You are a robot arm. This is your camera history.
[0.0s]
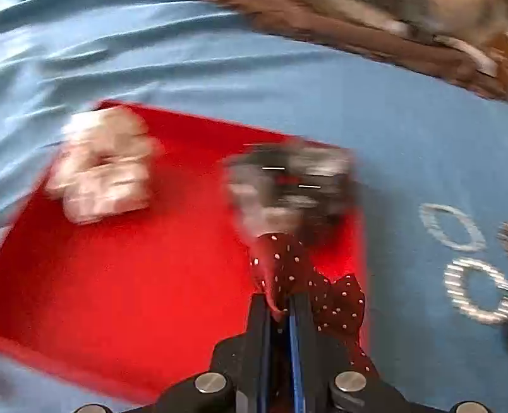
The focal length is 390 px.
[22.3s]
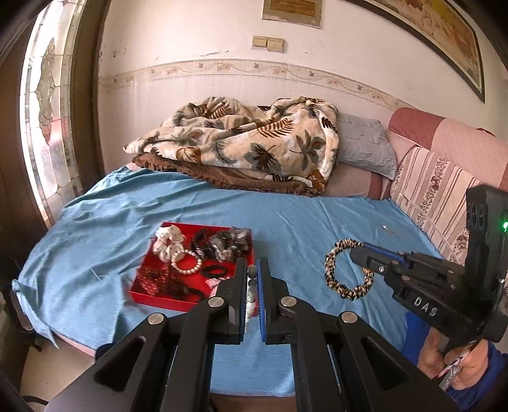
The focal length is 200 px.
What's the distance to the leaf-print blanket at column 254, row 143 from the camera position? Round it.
Roughly 70 centimeters.
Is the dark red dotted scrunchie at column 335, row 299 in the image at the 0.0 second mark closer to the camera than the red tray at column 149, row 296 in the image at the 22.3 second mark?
Yes.
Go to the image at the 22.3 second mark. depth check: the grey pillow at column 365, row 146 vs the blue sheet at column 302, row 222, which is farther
The grey pillow.
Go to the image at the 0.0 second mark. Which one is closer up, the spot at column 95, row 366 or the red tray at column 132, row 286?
The spot at column 95, row 366.
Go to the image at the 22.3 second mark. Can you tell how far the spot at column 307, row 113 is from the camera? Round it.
Roughly 76 centimeters.
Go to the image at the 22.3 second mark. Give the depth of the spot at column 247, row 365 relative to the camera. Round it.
Roughly 24 centimeters.
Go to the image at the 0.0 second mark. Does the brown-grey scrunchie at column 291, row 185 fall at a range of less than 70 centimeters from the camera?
Yes.
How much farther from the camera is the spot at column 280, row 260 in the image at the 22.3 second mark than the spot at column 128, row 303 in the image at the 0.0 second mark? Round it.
22 centimeters.
